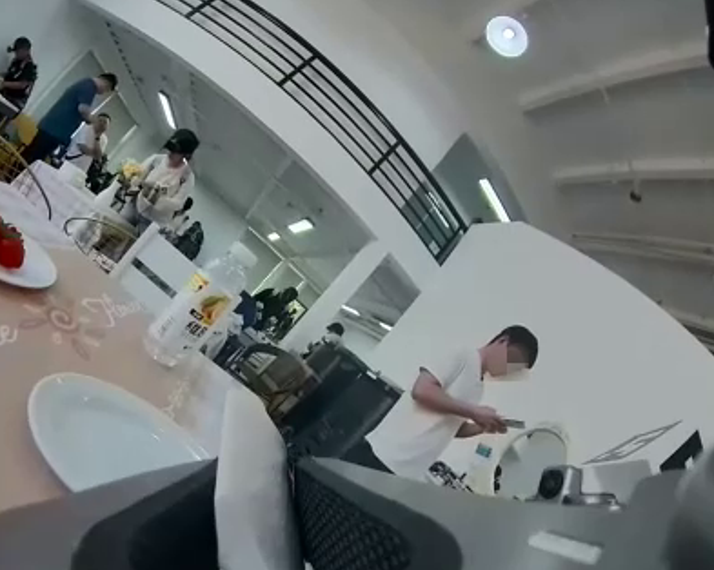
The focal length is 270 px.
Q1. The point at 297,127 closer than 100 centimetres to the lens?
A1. no

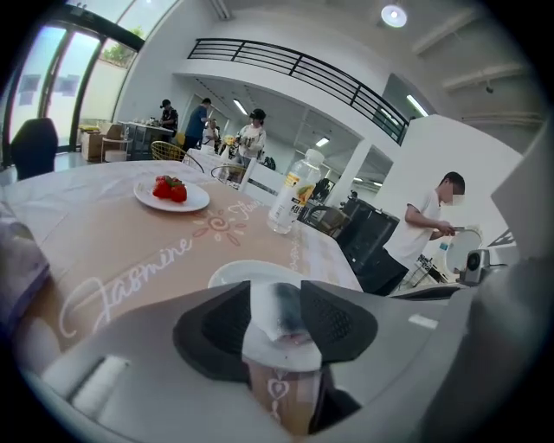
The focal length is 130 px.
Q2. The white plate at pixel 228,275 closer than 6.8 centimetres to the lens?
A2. no

